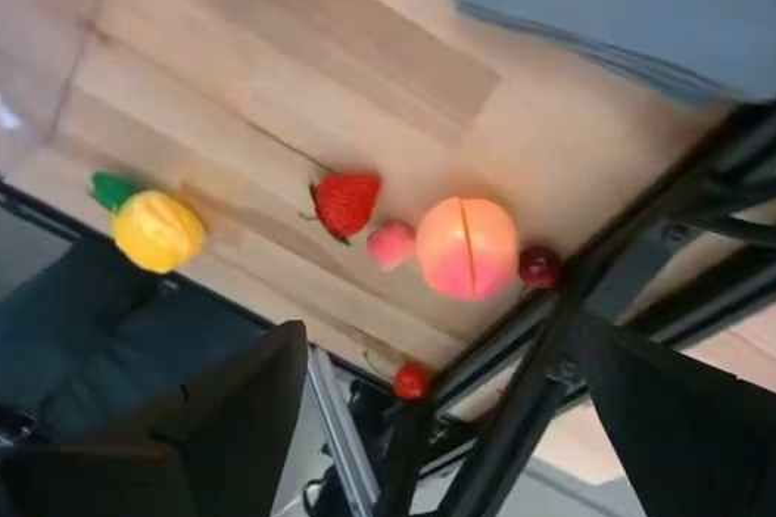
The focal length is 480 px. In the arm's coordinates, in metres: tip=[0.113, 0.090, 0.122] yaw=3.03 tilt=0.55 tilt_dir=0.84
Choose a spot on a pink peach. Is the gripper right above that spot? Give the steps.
Pink peach: pixel (467, 236)
Going straight down, the gripper lands at: (545, 84)
Gap right in the image ≈ -0.021 m
Gap up in the image ≈ -0.071 m
Image right, in the arm's axes = (cos(yaw), sin(yaw)) = (cos(3.03), sin(3.03)) = (-0.994, 0.111)
Image up, in the arm's axes = (-sin(yaw), cos(yaw)) = (-0.111, -0.994)
Move = gap right × image right + gap up × image up = -0.021 × (-0.994, 0.111) + (-0.071) × (-0.111, -0.994) = (0.029, 0.068) m
Target = tip + move = (0.113, 0.090) + (0.029, 0.068) = (0.142, 0.158) m
Distance to move = √(0.029² + 0.068²) = 0.074 m
Lined up (within 0.02 m)? 0.074 ≥ 0.02, so no
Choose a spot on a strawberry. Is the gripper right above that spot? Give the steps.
Strawberry: pixel (346, 192)
Going straight down, the gripper lands at: (545, 84)
Gap right in the image ≈ -0.087 m
Gap up in the image ≈ -0.062 m
Image right, in the arm's axes = (cos(yaw), sin(yaw)) = (cos(3.03), sin(3.03)) = (-0.994, 0.111)
Image up, in the arm's axes = (-sin(yaw), cos(yaw)) = (-0.111, -0.994)
Move = gap right × image right + gap up × image up = -0.087 × (-0.994, 0.111) + (-0.062) × (-0.111, -0.994) = (0.093, 0.052) m
Target = tip + move = (0.113, 0.090) + (0.093, 0.052) = (0.206, 0.142) m
Distance to move = √(0.093² + 0.052²) = 0.107 m
Lined up (within 0.02 m)? 0.107 ≥ 0.02, so no
